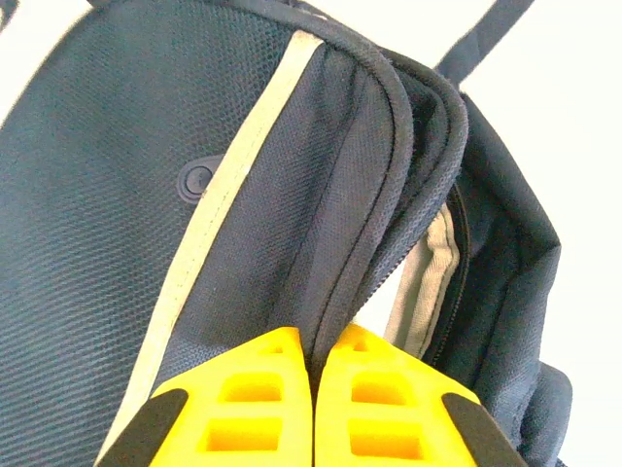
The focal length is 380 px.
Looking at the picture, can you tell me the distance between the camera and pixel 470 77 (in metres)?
0.250

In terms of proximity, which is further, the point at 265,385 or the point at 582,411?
the point at 582,411

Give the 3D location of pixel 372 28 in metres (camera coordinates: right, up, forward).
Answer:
(0.044, 0.141, 0.263)

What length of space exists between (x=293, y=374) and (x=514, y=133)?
230 millimetres

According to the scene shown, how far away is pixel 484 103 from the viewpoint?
0.800ft

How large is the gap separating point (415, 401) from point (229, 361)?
35mm

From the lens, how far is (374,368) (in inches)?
2.82

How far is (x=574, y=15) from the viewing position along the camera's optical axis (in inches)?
10.20

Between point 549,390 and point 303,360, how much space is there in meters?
0.145

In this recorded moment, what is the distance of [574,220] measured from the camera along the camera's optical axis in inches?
8.67

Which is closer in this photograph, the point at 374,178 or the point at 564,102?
the point at 374,178

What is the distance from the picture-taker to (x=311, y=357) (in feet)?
0.260

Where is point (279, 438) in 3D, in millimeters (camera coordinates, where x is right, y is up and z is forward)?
(-4, -29, 54)

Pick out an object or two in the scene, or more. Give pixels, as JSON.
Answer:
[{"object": "backpack", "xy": [127, 195]}]

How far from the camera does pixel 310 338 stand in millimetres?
84

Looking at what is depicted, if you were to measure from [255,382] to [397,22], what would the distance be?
0.269m

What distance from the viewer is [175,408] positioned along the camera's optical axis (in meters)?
0.059

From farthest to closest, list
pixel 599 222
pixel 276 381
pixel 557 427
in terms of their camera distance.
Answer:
pixel 599 222
pixel 557 427
pixel 276 381
